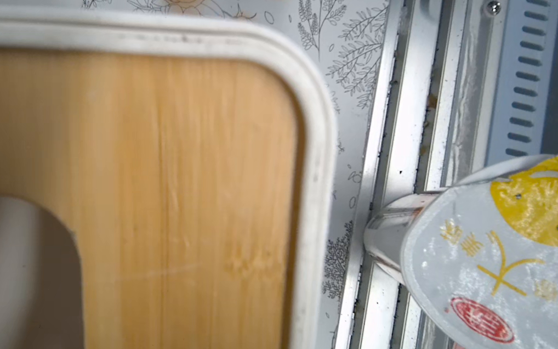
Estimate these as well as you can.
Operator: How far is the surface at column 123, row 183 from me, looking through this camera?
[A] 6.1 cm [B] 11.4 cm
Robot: A
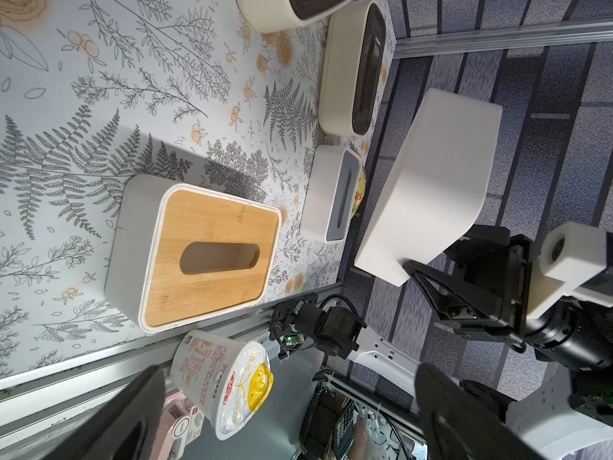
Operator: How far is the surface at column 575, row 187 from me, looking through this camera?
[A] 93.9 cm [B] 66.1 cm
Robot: B
